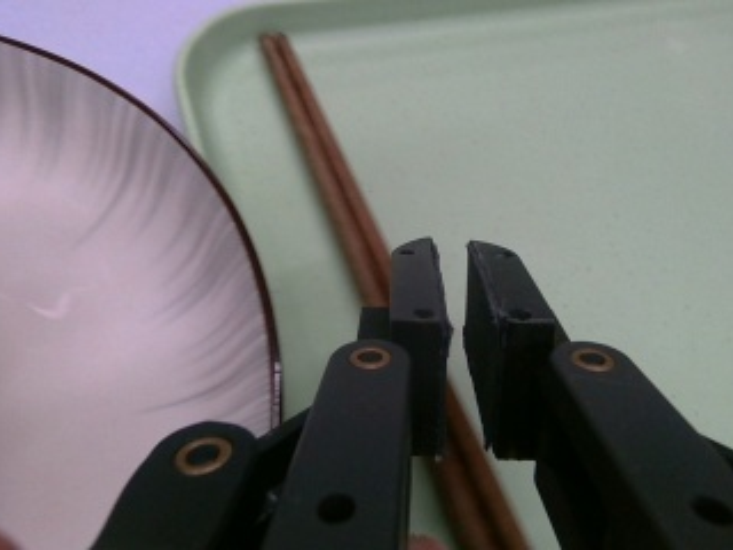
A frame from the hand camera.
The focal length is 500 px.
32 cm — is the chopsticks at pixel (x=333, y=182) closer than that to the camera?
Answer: yes
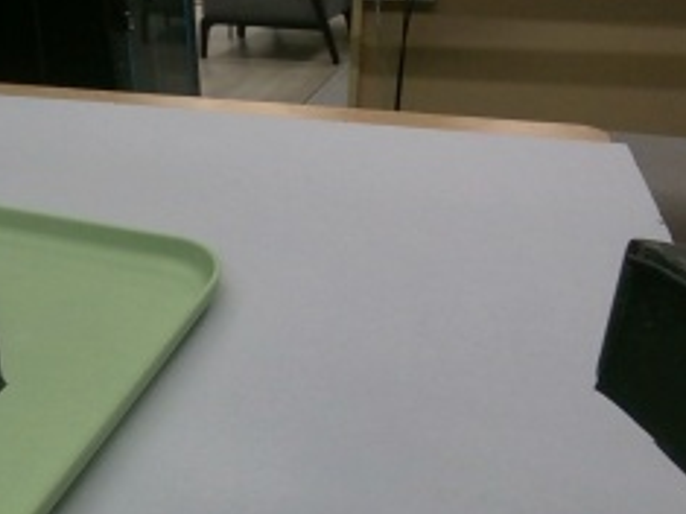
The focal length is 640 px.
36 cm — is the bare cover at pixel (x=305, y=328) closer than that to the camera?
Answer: yes
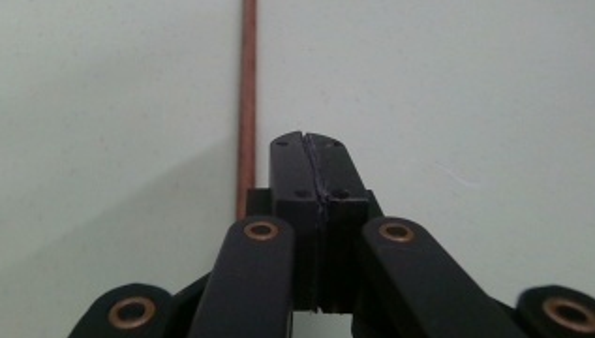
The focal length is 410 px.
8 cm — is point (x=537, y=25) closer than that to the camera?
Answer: no
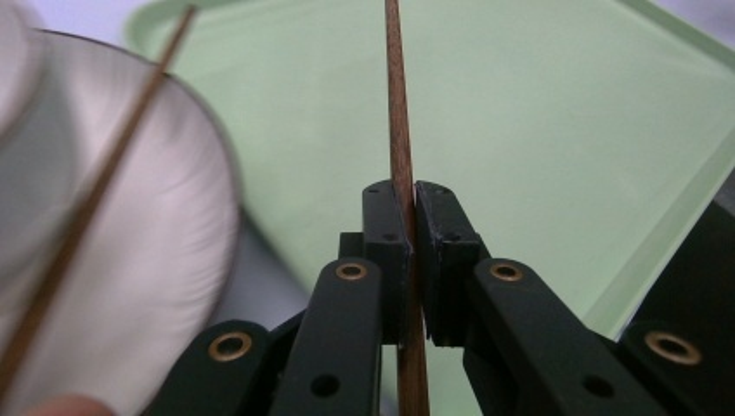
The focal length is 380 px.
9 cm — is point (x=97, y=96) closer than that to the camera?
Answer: no
